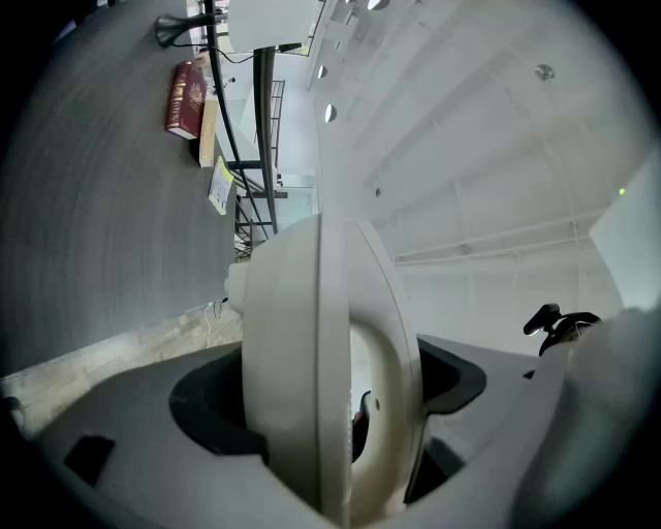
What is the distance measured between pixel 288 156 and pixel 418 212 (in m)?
4.333

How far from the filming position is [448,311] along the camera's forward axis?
217.7 centimetres

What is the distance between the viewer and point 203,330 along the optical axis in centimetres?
160.3

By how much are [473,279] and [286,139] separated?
6.309 metres

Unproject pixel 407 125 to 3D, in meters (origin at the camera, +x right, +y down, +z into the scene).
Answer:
(1.722, -3.071, 2.618)

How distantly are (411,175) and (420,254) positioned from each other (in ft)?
5.710

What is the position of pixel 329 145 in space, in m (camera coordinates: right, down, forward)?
(-0.023, -4.029, 4.627)

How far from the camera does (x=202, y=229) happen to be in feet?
1.855

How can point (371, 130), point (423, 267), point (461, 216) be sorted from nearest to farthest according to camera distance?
1. point (461, 216)
2. point (423, 267)
3. point (371, 130)

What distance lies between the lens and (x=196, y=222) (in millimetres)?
510

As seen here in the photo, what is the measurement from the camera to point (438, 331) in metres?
2.346

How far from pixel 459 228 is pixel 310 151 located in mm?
5012

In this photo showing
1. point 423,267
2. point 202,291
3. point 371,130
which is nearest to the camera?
point 202,291

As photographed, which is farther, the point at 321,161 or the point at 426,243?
the point at 321,161

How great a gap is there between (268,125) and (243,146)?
252.7 centimetres

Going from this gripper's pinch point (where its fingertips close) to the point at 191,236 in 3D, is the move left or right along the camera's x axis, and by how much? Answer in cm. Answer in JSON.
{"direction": "left", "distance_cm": 53.9}

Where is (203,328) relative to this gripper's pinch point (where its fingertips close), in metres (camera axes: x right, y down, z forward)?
(-1.656, 0.806, 1.504)

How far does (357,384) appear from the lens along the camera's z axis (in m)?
3.051

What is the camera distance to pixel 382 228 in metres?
4.011

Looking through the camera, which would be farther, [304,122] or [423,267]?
[304,122]

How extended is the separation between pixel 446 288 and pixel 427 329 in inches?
36.24

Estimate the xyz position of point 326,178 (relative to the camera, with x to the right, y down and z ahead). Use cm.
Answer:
(-11.7, -261.3, 450.1)

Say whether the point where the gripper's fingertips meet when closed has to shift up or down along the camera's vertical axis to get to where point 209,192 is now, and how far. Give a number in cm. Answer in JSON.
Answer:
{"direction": "up", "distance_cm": 38.2}

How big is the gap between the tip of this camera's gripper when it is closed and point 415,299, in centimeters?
335.5

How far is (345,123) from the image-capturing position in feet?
15.864

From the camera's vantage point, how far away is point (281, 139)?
14.457 ft

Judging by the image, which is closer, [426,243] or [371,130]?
[426,243]
